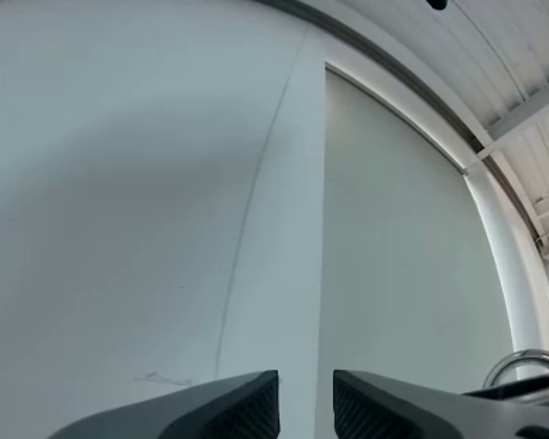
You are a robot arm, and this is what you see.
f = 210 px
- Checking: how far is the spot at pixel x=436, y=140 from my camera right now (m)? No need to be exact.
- Looks like 1.47 m.
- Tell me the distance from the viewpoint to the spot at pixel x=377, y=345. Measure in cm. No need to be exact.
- Approximately 42 cm.
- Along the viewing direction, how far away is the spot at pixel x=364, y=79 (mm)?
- 1295 mm, roughly.
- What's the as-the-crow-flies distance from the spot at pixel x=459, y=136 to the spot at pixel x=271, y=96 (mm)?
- Looks like 1872 mm.
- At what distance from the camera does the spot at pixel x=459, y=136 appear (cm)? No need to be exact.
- That's 140 cm.
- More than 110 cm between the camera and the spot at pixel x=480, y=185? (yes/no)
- yes
